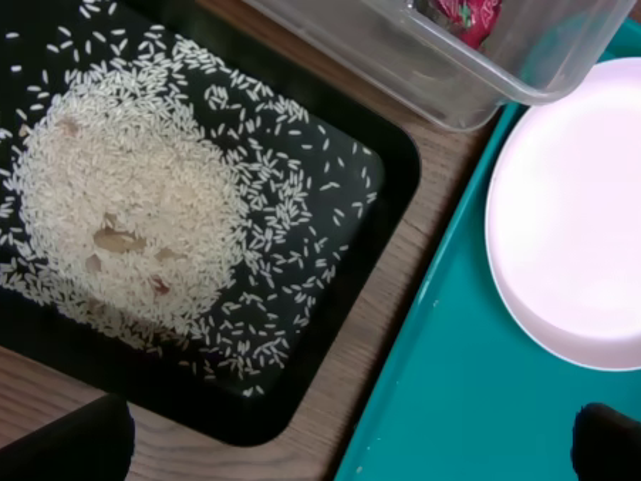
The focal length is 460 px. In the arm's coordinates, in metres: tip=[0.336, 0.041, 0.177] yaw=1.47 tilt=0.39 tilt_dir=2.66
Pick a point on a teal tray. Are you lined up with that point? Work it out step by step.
Teal tray: at (462, 440)
Going straight down, the gripper lands at: (307, 284)
Error right in the picture ≈ 0.101 m
Error up in the picture ≈ -0.104 m
Picture right, in the arm's axes = (cos(yaw), sin(yaw)) = (cos(1.47), sin(1.47)) = (0.101, 0.995)
Picture up, in the arm's axes = (-sin(yaw), cos(yaw)) = (-0.995, 0.101)
Move = error right × picture right + error up × picture up = 0.101 × (0.101, 0.995) + (-0.104) × (-0.995, 0.101) = (0.114, 0.090) m
Goal = tip + move = (0.336, 0.041) + (0.114, 0.090) = (0.450, 0.131) m
Distance to move = √(0.114² + 0.090²) = 0.145 m
Lined up (within 0.02 m)? 0.145 ≥ 0.02, so no
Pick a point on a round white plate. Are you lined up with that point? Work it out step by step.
Round white plate: at (630, 198)
Going straight down, the gripper lands at: (307, 284)
Error right in the picture ≈ 0.204 m
Error up in the picture ≈ 0.055 m
Picture right, in the arm's axes = (cos(yaw), sin(yaw)) = (cos(1.47), sin(1.47)) = (0.101, 0.995)
Picture up, in the arm's axes = (-sin(yaw), cos(yaw)) = (-0.995, 0.101)
Move = error right × picture right + error up × picture up = 0.204 × (0.101, 0.995) + 0.055 × (-0.995, 0.101) = (-0.034, 0.209) m
Goal = tip + move = (0.336, 0.041) + (-0.034, 0.209) = (0.302, 0.250) m
Distance to move = √((-0.034)² + 0.209²) = 0.212 m
Lined up (within 0.02 m)? 0.212 ≥ 0.02, so no
